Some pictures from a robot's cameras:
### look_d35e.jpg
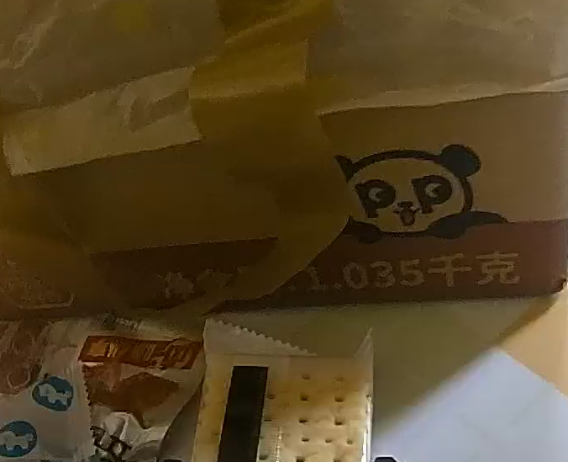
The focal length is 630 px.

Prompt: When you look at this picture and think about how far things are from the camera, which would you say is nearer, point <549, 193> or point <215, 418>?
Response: point <215, 418>

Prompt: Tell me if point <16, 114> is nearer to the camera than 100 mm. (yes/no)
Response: no

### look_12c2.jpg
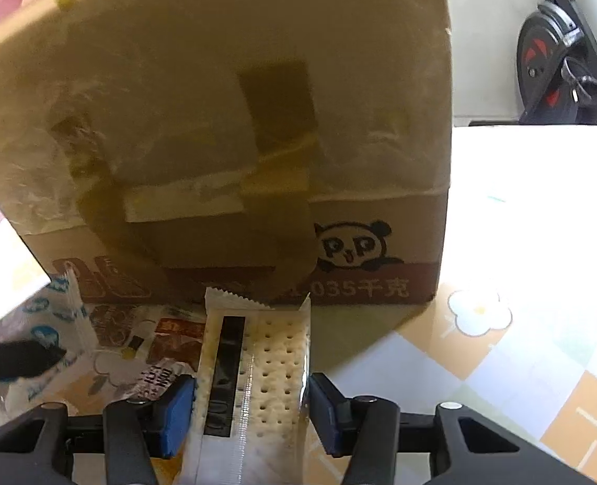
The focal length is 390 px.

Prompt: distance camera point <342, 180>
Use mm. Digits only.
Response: 181

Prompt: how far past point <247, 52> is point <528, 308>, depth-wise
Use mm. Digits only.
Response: 68

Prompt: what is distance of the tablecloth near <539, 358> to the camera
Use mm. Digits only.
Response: 186

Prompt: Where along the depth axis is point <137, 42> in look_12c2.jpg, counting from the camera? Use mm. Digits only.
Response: 143

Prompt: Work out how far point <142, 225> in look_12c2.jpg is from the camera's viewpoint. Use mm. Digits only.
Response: 213

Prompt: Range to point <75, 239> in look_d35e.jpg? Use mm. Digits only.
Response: 221

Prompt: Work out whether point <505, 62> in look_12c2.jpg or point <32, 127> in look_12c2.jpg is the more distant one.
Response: point <505, 62> in look_12c2.jpg

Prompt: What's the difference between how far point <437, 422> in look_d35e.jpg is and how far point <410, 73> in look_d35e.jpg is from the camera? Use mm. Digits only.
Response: 27

